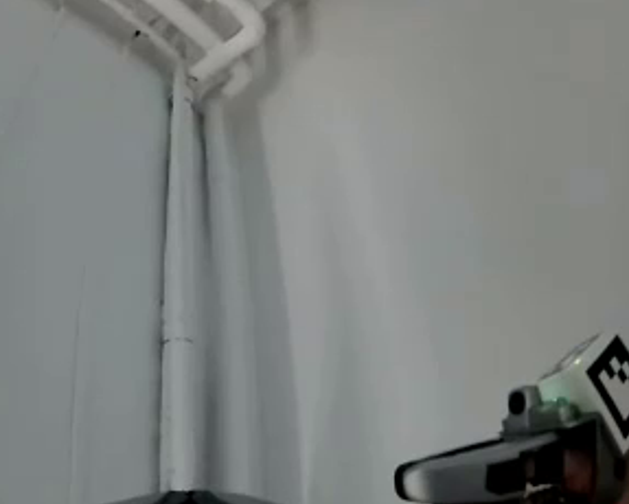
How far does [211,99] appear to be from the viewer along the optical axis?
148.5 cm

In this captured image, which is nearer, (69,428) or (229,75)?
(69,428)

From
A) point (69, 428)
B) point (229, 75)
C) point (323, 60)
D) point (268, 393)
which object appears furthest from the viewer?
point (323, 60)

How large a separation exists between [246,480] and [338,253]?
80.6 cm

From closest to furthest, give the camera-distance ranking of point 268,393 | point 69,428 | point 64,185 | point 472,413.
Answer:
point 69,428 → point 64,185 → point 472,413 → point 268,393

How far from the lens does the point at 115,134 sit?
3.055 feet

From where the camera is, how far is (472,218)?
111.0cm

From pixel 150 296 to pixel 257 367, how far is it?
49.5cm

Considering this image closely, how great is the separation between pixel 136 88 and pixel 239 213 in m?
0.622

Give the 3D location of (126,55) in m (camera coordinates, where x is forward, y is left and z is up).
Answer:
(1.145, 0.662, 0.829)

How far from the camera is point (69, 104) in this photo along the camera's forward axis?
0.798 m

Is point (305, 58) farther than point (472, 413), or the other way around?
point (305, 58)

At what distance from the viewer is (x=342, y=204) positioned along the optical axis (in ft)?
4.240

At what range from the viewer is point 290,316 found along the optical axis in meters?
1.185

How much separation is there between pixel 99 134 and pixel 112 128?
0.071m

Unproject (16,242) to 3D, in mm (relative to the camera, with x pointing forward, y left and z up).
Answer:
(522, 609, 60)

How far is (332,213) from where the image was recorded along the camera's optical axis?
129.4 centimetres

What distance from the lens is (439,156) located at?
123.2 cm

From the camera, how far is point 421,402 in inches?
36.94

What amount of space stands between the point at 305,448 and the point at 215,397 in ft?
1.216

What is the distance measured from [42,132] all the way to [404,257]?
3.669ft

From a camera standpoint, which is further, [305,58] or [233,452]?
[305,58]

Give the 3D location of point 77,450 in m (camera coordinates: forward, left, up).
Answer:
(0.470, 0.464, -0.398)
